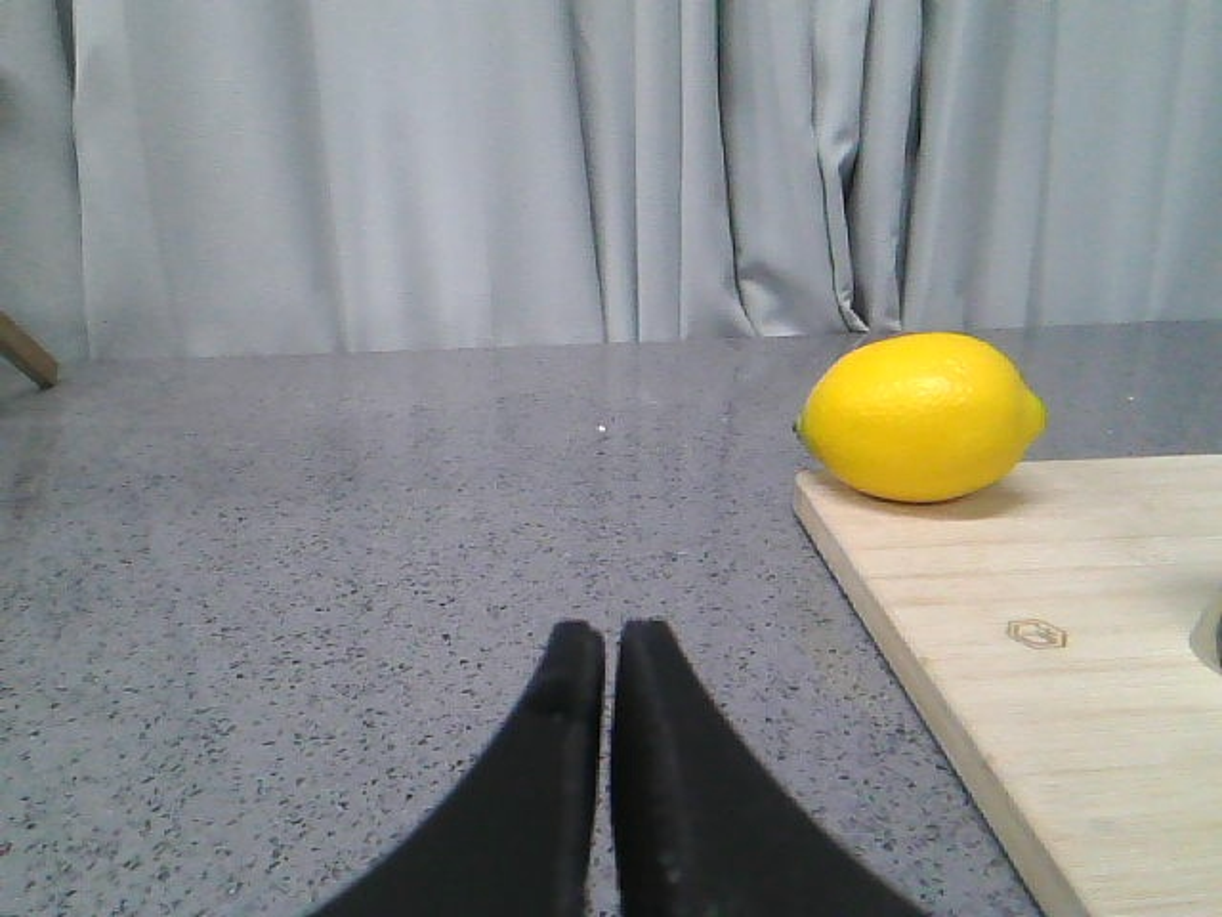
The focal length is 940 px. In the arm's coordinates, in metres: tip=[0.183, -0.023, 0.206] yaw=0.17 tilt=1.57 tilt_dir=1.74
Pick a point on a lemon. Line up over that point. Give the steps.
Lemon: at (921, 419)
Where the gripper would land: below the image
Offset right in the image ~ 0.116 m
Offset up in the image ~ 0.226 m
Image right, in the arm's axes = (cos(yaw), sin(yaw)) = (cos(0.17), sin(0.17)) = (0.986, 0.169)
Image up, in the arm's axes = (-sin(yaw), cos(yaw)) = (-0.169, 0.986)
Move = offset right * image right + offset up * image up = 0.116 * (0.986, 0.169) + 0.226 * (-0.169, 0.986) = (0.076, 0.242) m
New position = tip + move = (0.183, -0.023) + (0.076, 0.242) = (0.259, 0.219) m
Distance to move = sqrt(0.076**2 + 0.242**2) = 0.254 m
Lined up before the move (within 0.02 m)? 0.254 >= 0.02, so no
